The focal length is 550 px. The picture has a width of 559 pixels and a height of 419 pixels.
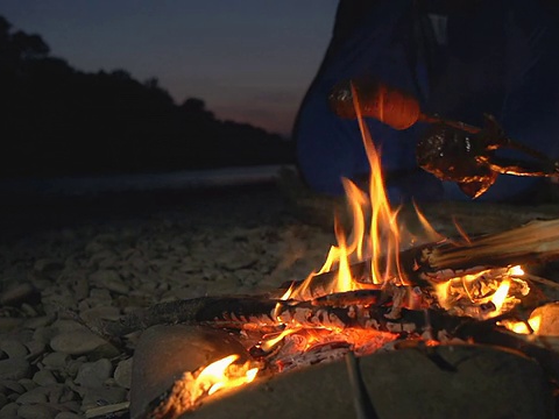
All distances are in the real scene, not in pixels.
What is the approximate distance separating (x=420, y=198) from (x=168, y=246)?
8.59 feet

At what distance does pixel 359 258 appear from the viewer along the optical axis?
2599 mm

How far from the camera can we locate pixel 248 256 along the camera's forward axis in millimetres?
5066

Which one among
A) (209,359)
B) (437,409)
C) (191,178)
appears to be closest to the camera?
(437,409)

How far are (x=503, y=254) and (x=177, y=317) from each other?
129 centimetres

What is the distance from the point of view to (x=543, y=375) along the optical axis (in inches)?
56.2

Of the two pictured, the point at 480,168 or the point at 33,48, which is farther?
the point at 33,48

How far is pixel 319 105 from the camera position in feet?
18.2

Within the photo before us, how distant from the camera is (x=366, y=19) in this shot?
17.8 ft

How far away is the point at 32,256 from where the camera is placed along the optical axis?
533 centimetres

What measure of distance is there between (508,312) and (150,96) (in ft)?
83.8

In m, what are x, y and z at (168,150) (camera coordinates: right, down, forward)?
(-4.40, -2.33, 21.96)

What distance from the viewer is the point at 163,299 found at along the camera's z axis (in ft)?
12.8

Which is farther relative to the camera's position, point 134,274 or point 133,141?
point 133,141

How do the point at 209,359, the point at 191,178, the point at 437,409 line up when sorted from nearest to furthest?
the point at 437,409
the point at 209,359
the point at 191,178

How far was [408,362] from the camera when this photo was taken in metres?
1.42

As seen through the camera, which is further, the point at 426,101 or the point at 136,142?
the point at 136,142

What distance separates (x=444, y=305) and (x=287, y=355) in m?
0.65

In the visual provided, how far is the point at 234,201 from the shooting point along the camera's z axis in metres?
10.7

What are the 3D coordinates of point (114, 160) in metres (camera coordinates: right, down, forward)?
(-5.59, -1.68, 18.91)

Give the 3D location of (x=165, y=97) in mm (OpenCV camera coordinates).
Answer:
(-5535, -5488, 27081)

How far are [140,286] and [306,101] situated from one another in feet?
8.49

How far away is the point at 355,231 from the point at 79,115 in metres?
18.8
